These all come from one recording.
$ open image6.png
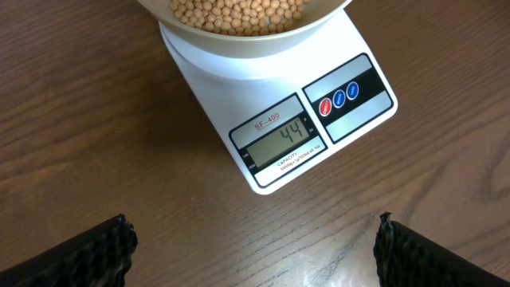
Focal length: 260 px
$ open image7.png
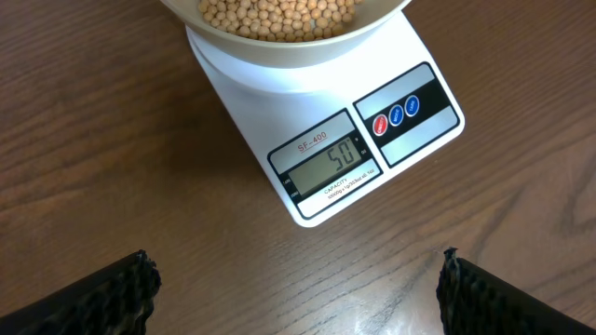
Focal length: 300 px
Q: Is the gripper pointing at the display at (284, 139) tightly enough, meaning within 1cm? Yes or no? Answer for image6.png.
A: No.
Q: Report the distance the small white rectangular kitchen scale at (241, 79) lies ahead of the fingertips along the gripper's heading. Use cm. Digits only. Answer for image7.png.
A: 13.6
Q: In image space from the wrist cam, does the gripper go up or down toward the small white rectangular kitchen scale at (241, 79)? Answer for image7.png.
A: up
